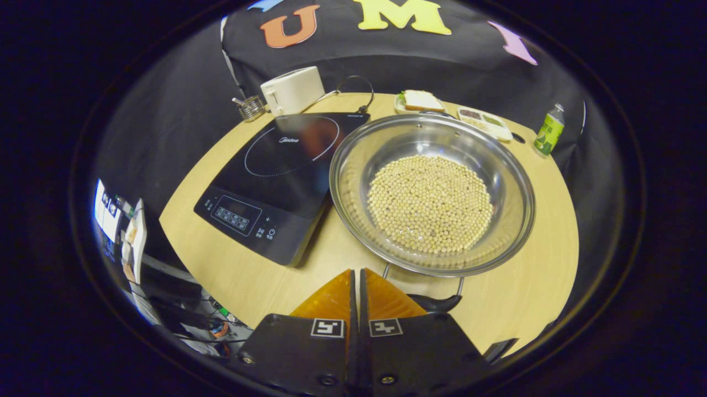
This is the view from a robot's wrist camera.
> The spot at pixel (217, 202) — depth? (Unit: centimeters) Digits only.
23.2
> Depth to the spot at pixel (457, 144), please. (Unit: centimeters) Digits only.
26.8
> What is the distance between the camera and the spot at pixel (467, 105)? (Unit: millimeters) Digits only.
515
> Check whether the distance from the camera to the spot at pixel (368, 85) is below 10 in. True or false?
false
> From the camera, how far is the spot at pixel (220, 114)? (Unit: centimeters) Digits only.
55.2
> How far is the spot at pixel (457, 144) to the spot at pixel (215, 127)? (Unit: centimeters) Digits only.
98.0
